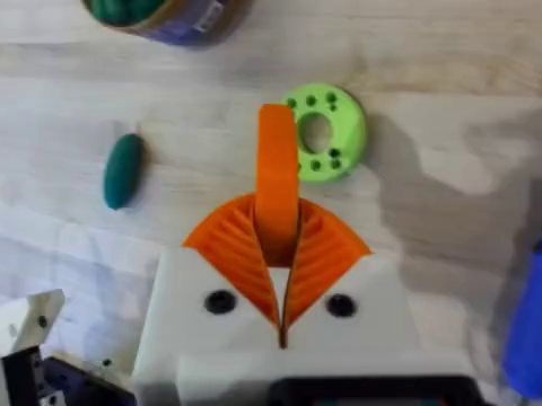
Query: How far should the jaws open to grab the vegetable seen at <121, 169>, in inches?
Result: About 1.7 in.
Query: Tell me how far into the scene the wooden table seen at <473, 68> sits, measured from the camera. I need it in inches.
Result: About 13.1 in.
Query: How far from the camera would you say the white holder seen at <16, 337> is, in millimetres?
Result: About 329 mm.
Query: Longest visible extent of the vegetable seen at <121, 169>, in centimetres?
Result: About 9.2 cm.
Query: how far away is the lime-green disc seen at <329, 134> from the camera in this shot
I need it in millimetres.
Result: About 384 mm.
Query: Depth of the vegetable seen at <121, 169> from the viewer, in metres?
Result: About 0.466 m.
